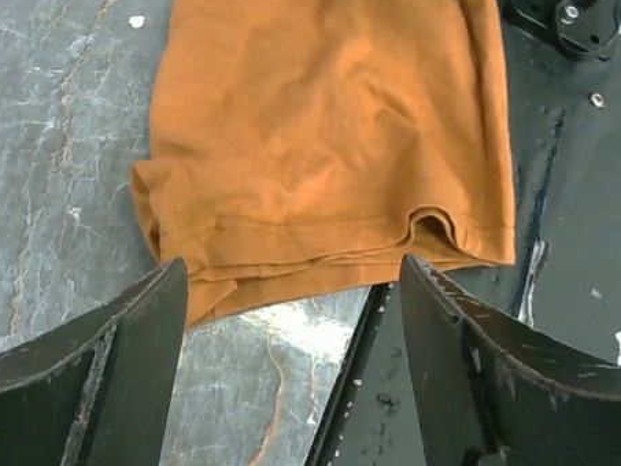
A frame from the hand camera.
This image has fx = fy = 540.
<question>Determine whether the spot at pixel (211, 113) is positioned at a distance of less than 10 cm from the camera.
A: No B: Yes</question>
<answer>A</answer>
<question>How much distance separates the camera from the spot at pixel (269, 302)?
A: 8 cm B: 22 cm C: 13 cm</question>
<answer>B</answer>
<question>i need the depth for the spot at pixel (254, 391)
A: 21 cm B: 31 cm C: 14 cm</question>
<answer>A</answer>
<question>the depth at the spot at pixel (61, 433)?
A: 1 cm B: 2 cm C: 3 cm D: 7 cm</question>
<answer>D</answer>
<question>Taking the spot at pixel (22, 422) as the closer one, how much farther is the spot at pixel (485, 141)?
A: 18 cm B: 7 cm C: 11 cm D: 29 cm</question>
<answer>A</answer>
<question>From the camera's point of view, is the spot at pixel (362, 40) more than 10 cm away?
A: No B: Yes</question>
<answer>B</answer>
